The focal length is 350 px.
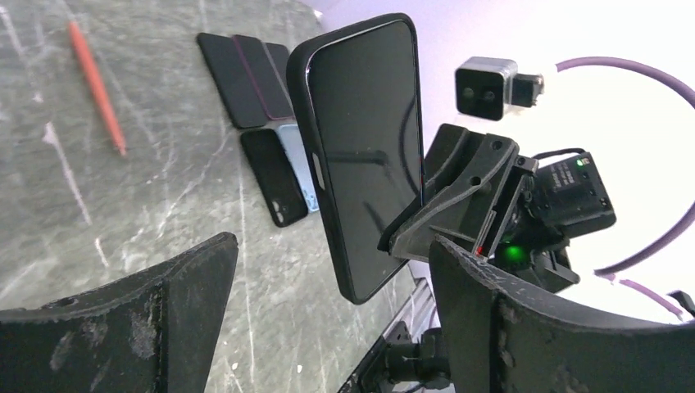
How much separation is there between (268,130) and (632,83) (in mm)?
651

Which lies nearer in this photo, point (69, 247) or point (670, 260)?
point (69, 247)

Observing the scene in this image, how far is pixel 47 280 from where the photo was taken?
287 millimetres

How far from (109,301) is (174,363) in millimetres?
30

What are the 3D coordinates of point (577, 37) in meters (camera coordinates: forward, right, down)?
(0.653, 0.431, -0.302)

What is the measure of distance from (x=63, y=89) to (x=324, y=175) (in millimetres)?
329

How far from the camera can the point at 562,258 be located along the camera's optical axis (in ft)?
1.202

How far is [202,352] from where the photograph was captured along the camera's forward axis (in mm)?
115

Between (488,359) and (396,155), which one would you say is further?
(396,155)

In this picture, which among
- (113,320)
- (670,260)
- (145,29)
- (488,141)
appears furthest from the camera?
(670,260)

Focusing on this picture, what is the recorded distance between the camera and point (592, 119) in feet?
2.188

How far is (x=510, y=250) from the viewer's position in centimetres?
34.8

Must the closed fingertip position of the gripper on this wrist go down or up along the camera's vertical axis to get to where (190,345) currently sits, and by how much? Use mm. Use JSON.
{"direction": "down", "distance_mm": 27}

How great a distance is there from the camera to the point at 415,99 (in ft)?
0.637

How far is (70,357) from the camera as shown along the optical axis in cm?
6.1

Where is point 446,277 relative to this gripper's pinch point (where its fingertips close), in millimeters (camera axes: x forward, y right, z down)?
(-28, 40, 10)

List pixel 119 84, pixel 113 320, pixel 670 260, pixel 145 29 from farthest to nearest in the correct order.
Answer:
pixel 670 260
pixel 145 29
pixel 119 84
pixel 113 320

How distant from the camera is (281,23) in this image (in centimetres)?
69.3

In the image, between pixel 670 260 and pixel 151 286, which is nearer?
pixel 151 286

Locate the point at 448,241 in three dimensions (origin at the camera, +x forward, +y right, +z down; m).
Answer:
(0.129, 0.037, 0.016)

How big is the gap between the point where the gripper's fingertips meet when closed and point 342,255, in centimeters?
4.2

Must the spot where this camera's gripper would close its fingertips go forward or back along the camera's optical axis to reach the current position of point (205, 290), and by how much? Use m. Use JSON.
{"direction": "back", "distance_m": 0.032}

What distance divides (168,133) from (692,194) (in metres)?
0.865

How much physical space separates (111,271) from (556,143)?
0.762 meters

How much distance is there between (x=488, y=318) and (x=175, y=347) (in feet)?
0.274

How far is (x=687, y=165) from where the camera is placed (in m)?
0.626

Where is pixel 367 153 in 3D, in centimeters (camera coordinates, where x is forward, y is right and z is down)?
(18.0, 1.1, -2.3)
